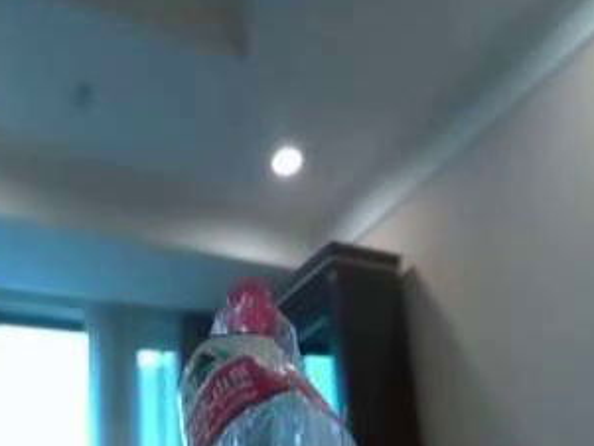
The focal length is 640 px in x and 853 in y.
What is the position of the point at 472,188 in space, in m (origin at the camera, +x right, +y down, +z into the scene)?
(0.771, -0.109, 2.896)

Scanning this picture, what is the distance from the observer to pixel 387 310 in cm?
307.5

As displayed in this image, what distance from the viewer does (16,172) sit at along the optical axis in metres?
2.97

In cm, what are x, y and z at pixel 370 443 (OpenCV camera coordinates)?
(31.3, 71.7, 275.4)

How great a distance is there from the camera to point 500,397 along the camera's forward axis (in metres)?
2.61

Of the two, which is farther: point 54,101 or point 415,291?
point 415,291

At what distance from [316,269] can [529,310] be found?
98.1 centimetres

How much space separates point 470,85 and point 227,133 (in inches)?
44.06

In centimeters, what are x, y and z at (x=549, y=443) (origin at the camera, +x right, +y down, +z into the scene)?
(93.3, 61.4, 238.1)

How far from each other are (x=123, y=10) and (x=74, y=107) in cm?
54.4

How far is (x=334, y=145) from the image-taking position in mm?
3271

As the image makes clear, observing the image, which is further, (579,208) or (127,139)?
(127,139)

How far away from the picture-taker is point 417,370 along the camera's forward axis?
305.5 centimetres

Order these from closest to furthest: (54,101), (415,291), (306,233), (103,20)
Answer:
(103,20) → (54,101) → (415,291) → (306,233)

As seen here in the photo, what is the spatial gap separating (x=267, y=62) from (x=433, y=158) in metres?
0.91

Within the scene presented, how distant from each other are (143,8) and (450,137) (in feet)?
4.78

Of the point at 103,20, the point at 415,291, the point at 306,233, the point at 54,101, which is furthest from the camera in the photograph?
the point at 306,233

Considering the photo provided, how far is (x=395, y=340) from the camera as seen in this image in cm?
304.5

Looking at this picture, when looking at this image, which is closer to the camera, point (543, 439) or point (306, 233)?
point (543, 439)

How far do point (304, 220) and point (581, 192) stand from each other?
1.71 m

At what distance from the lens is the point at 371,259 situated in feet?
10.18

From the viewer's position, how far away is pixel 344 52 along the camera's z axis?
2747mm

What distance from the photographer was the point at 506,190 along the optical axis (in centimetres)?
273.0
